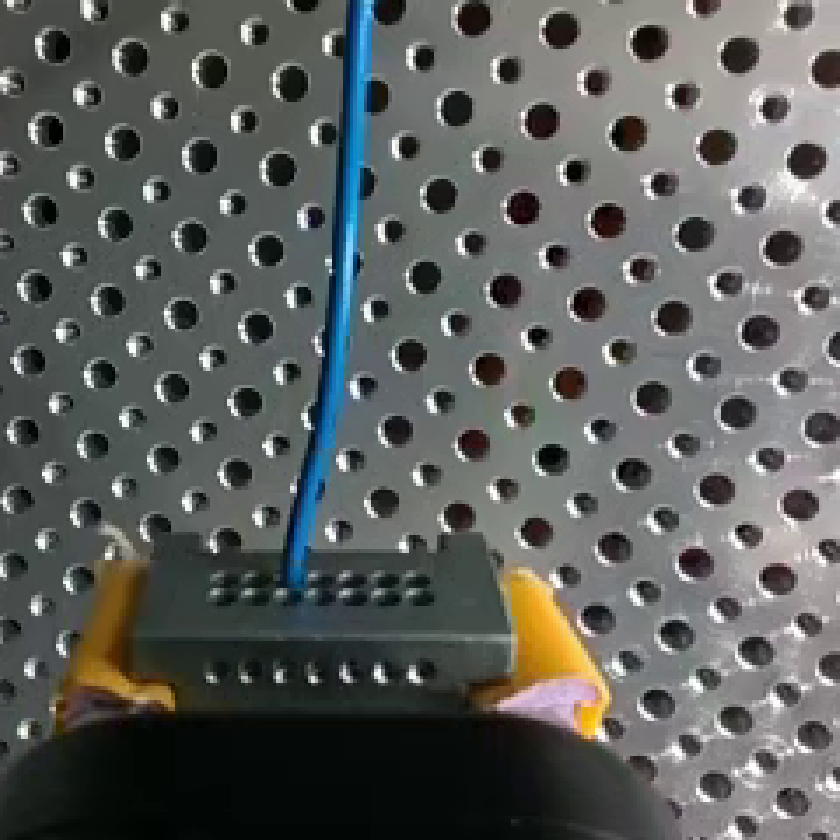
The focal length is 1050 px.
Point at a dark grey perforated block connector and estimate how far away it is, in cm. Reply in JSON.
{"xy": [390, 635], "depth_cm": 11.1}
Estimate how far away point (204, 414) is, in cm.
27.9
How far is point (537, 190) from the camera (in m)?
0.252
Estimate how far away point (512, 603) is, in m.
0.125
